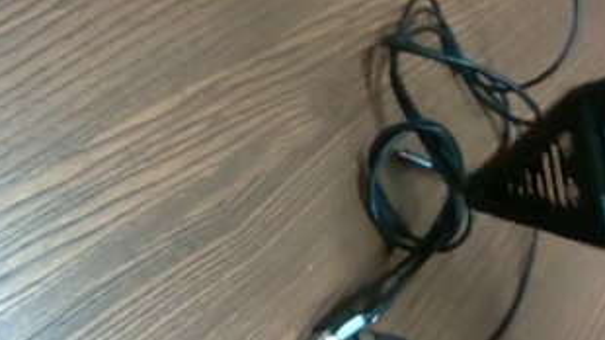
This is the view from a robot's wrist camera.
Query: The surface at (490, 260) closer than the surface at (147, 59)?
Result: No.
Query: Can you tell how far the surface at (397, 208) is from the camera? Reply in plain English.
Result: It's 473 millimeters away.
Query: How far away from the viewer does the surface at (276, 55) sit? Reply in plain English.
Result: Its depth is about 459 millimeters.
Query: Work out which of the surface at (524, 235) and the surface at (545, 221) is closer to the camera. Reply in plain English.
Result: The surface at (545, 221) is closer.
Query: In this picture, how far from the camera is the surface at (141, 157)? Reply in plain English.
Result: Its depth is about 374 millimeters.
